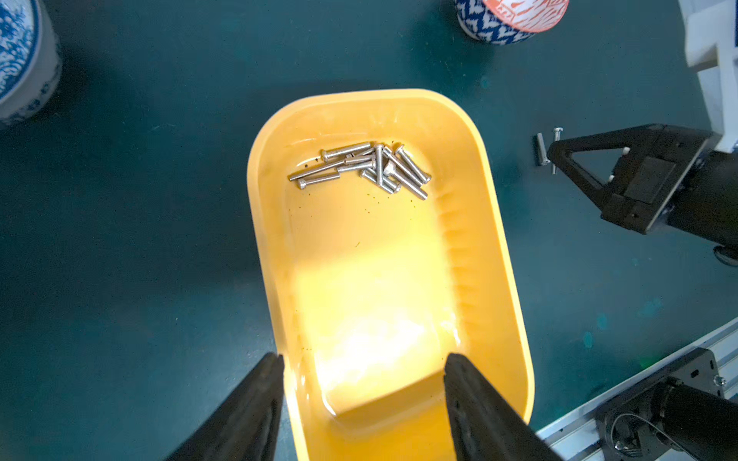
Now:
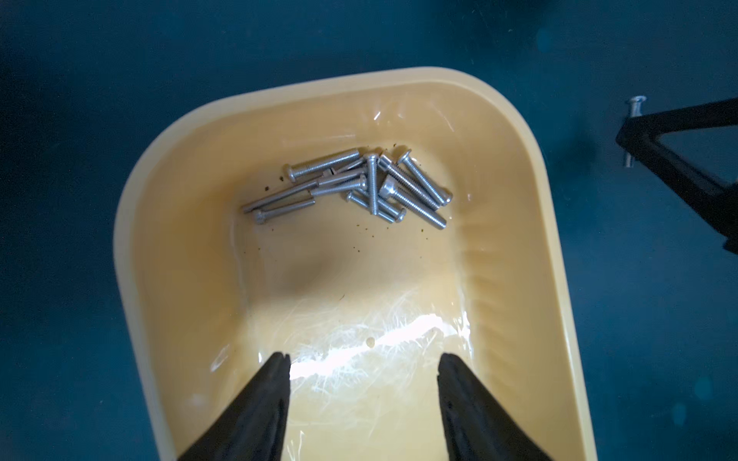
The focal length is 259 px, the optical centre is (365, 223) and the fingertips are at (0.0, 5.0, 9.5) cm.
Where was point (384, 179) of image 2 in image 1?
[387, 163]
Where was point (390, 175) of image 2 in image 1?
[390, 160]
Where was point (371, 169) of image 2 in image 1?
[378, 155]
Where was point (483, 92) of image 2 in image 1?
[452, 106]
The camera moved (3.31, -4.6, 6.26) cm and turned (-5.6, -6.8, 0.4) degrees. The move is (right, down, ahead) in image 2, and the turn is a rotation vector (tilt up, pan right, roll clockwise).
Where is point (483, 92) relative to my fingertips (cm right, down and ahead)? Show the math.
Match in image 1: (452, 106)
Lens distortion: small, but non-square pixels can throw off triangulation
Depth ≈ 10.0 cm
Right of the camera ≈ 4.6 cm
Down from the camera ≈ -4.8 cm
From the fingertips = (right, down, depth) − fingertips = (4.6, -4.8, 10.0) − (0.0, 5.0, 9.5) = (4.6, -9.8, 0.5) cm
Would the fingertips close on that exact spot? no
